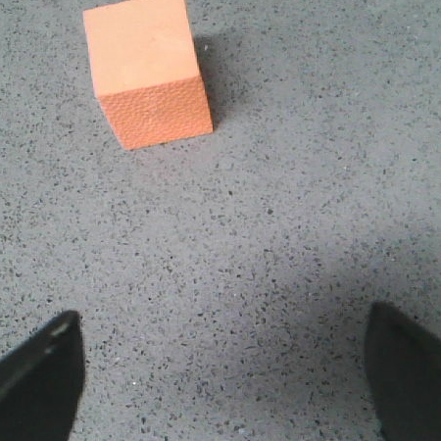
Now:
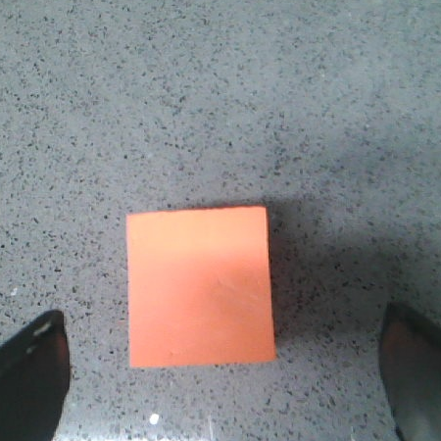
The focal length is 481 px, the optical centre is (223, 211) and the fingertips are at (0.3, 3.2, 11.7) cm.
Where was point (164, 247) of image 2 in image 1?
[111, 25]
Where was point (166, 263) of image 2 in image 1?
[114, 33]
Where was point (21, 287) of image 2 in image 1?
[16, 123]
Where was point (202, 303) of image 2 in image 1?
[142, 51]
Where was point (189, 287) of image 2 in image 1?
[132, 44]
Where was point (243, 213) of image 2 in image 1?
out of view
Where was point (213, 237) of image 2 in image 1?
[146, 13]
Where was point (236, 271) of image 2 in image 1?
[165, 30]
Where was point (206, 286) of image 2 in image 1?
[144, 41]
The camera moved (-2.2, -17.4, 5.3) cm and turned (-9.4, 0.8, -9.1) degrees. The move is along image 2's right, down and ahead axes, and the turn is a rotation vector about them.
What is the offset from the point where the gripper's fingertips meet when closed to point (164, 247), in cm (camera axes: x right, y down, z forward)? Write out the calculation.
Match in image 1: (111, 25)
Lens distortion: small
Without the rotation = (111, 25) rotated by (9.4, -0.8, 9.1) degrees = (134, -91)
Shift in y = -91 - 247 = -338 px
Pixels from centre = -91 - 211 = -302 px
Depth = (focal length * move down - pixels from centre * move ahead) / shift = (481 * (-17.4) - (-302) * 5.3) / (-338) = (-8369.4 - (-1600.6)) / (-338) = -6768.8 / (-338) = 20.0 cm
Right of the camera = (x - centre x) * depth / focal length = (164 - 223) * 20.0 / 481 = -2.5 cm
Down from the camera = (y - centre y) * depth / focal length = (247 - 211) * 20.0 / 481 = 1.5 cm
From the fingertips = (right, down, depth) - fingertips = (-2.5, 1.5, 20.0) - (0.3, 3.2, 11.7) = (-2.8, -1.7, 8.3) cm
Between the fingers? no
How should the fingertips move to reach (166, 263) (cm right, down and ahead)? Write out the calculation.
Match in image 1: (114, 33)
Lens distortion: small
Without the rotation = (114, 33) rotated by (9.4, -0.8, 9.1) degrees = (136, -81)
Shift in y = -81 - 263 = -344 px
Pixels from centre = -81 - 211 = -292 px
Depth = (focal length * move down - pixels from centre * move ahead) / shift = (481 * (-17.4) - (-292) * 5.3) / (-344) = (-8369.4 - (-1547.6)) / (-344) = -6821.8 / (-344) = 19.8 cm
Right of the camera = (x - centre x) * depth / focal length = (166 - 223) * 19.8 / 481 = -2.3 cm
Down from the camera = (y - centre y) * depth / focal length = (263 - 211) * 19.8 / 481 = 2.1 cm
From the fingertips = (right, down, depth) - fingertips = (-2.3, 2.1, 19.8) - (0.3, 3.2, 11.7) = (-2.6, -1.1, 8.1) cm
Between the fingers? no
